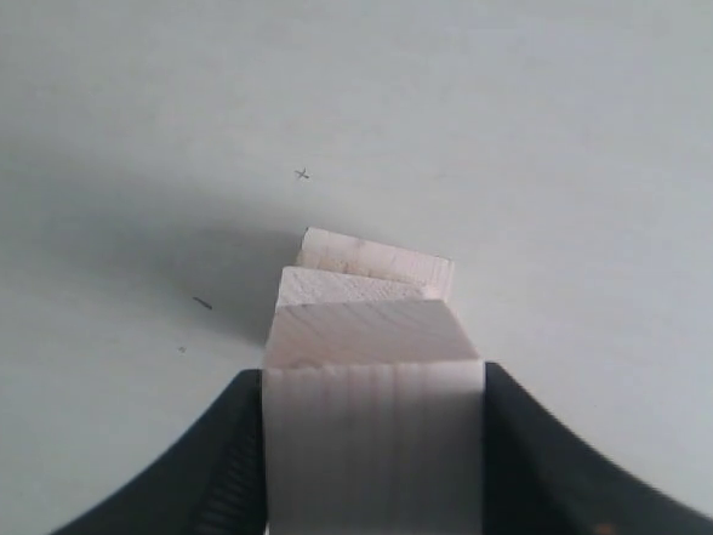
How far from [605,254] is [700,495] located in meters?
0.155

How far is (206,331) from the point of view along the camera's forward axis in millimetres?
391

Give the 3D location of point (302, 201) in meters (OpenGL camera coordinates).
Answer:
(-0.035, 0.043, -0.391)

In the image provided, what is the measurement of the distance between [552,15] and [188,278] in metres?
0.293

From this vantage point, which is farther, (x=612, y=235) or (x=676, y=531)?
(x=612, y=235)

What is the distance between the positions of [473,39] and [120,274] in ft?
0.914

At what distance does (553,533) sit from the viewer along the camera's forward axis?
7.3 centimetres

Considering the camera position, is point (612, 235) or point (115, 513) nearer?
point (115, 513)

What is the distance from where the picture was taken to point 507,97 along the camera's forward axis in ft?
1.265

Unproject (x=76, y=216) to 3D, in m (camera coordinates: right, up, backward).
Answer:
(-0.185, 0.034, -0.399)

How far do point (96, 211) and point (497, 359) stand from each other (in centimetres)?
27.9

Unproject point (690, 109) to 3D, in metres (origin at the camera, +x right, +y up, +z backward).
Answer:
(0.212, 0.100, -0.379)

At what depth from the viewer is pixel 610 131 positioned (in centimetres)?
38.1

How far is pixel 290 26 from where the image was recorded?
0.397 m

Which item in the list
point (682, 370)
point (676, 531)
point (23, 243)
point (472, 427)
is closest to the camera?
point (676, 531)

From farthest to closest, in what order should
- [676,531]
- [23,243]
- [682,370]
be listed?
[23,243] > [682,370] > [676,531]

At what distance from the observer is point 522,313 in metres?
0.379

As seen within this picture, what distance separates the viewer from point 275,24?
1.304ft

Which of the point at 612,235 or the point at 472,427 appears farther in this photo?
the point at 612,235

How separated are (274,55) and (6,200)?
0.204m

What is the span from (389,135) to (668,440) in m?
0.257

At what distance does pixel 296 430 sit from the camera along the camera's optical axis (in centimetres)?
10.2

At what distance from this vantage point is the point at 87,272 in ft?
1.303
